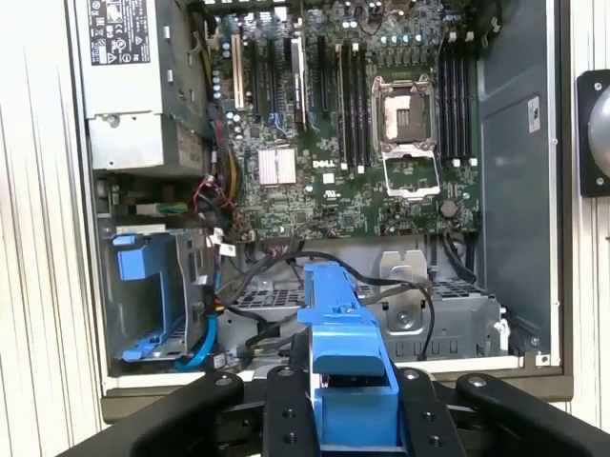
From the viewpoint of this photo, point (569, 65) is 30.8 centimetres away.
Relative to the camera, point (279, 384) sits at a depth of 9.8 centimetres.
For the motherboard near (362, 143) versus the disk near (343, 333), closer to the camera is the disk.
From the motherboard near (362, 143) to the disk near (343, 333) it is 38.0 centimetres.
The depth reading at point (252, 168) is 46.0 centimetres.
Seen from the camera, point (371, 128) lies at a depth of 45.5 centimetres.
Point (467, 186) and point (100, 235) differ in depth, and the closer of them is point (100, 235).
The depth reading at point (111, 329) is 34.2 centimetres.
